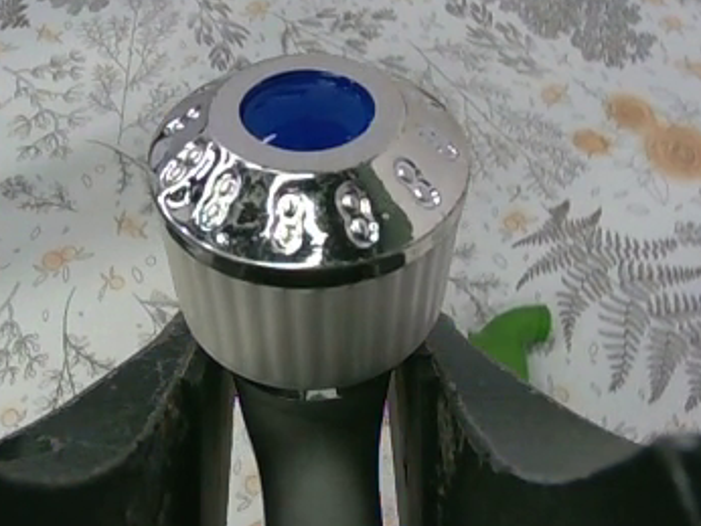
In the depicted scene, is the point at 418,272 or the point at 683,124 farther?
the point at 683,124

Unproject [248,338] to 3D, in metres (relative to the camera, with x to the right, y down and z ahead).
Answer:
(-0.012, 0.009, 0.092)

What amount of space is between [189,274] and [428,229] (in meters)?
0.03

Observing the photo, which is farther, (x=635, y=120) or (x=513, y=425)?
(x=635, y=120)

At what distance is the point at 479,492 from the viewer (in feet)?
0.25

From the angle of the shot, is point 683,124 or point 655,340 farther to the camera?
point 683,124

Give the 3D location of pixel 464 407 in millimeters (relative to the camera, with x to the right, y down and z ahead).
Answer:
(12, 16, 88)

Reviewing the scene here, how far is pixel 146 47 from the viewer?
543mm

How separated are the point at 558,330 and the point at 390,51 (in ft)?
0.75

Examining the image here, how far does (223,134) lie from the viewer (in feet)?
0.28

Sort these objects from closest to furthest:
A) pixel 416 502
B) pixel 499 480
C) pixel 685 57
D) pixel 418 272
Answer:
pixel 499 480 → pixel 418 272 → pixel 416 502 → pixel 685 57

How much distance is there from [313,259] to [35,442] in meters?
0.03

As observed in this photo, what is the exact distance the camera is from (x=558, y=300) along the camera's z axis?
0.44m

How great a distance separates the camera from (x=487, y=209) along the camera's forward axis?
471 millimetres

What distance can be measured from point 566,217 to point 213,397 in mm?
381

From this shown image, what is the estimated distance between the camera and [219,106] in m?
0.09

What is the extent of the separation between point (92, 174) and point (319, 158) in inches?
17.02

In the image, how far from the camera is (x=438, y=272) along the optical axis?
95 millimetres

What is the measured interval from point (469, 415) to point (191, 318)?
0.04 metres

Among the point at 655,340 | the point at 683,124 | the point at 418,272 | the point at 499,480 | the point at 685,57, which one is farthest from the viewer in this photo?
the point at 685,57

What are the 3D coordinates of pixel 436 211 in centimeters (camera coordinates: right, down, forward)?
(0.9, -0.6, 8.6)

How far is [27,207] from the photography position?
0.47 meters

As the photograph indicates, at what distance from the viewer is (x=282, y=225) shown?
8.2 centimetres
